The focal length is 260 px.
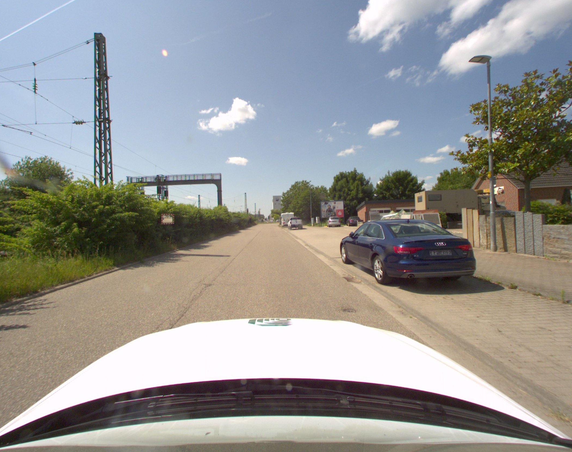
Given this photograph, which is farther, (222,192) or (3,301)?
(222,192)

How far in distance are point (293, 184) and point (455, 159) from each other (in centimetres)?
5269

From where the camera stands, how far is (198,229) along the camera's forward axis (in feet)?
64.0

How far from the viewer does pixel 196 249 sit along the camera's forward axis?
13.4 metres

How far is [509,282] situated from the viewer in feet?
18.2

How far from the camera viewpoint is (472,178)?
10055 mm

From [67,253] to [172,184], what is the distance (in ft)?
127

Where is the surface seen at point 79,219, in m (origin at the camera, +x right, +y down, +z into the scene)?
(-6.92, -0.20, 8.22)

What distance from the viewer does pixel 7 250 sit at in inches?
176

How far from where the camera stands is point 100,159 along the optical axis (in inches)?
498

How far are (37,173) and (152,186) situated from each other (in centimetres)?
1498

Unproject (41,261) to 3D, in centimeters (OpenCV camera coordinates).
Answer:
(-652, 94, 651)

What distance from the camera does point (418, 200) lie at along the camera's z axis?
85.5ft

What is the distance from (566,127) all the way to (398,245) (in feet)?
25.9

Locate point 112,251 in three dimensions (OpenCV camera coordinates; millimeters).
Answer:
(-6087, 873, 8762)

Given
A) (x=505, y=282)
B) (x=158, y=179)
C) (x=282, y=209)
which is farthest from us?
(x=282, y=209)

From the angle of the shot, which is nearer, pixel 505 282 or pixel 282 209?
pixel 505 282

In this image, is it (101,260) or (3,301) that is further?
(101,260)

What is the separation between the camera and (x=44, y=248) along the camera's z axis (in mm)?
7239

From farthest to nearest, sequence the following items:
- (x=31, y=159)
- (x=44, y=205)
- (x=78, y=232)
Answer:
(x=31, y=159)
(x=44, y=205)
(x=78, y=232)

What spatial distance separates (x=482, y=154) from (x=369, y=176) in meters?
37.4

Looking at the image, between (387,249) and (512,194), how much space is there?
27013 millimetres

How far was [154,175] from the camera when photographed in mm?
42787
